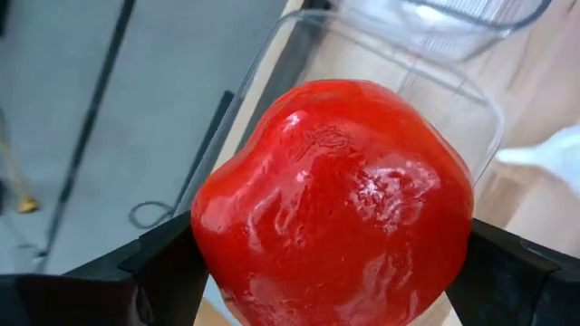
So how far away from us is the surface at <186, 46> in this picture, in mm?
I'd estimate 1351 mm.
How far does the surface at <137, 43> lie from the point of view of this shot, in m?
It's roughly 1.446 m from the lens.
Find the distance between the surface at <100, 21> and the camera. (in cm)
Roughly 152.5 cm.
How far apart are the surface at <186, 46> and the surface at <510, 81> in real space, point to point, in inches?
Estimated: 54.6 in.
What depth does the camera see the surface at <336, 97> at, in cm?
The camera is 7.5 cm from the surface at <336, 97>.
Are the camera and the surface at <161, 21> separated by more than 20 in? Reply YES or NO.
YES
